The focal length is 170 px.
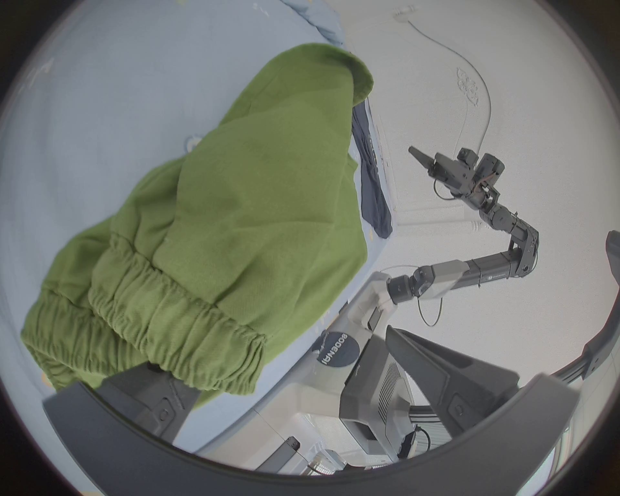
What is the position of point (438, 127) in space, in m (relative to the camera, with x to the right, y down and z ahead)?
(0.615, -0.579, 0.565)

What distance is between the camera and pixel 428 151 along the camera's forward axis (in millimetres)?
634

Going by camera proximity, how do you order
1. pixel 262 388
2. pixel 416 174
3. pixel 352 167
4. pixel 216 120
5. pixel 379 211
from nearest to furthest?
pixel 216 120 → pixel 262 388 → pixel 352 167 → pixel 379 211 → pixel 416 174

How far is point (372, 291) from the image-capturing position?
0.455m

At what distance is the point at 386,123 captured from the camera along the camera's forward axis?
0.701 meters

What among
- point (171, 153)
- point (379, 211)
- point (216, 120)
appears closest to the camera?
point (171, 153)

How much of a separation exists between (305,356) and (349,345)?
3.03 inches

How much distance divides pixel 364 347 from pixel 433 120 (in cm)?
98.4

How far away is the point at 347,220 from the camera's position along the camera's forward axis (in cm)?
34.7

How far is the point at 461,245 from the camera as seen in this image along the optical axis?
0.668 meters

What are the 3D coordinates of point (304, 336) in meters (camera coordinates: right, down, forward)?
(-0.008, 0.129, 0.226)

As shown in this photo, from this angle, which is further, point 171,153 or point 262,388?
point 262,388

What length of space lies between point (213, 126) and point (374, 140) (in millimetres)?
771

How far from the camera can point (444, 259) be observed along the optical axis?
2.406 feet

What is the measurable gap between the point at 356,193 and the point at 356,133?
21.9cm

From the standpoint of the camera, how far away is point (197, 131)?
115 millimetres

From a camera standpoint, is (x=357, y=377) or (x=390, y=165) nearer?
(x=357, y=377)

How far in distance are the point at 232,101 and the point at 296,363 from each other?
13.74 inches

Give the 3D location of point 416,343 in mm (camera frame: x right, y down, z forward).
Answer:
(51, 46, 65)

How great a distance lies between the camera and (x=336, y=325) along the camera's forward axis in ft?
1.010

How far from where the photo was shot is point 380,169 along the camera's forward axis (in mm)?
709

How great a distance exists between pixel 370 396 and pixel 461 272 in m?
0.395

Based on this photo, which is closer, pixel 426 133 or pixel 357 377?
pixel 357 377
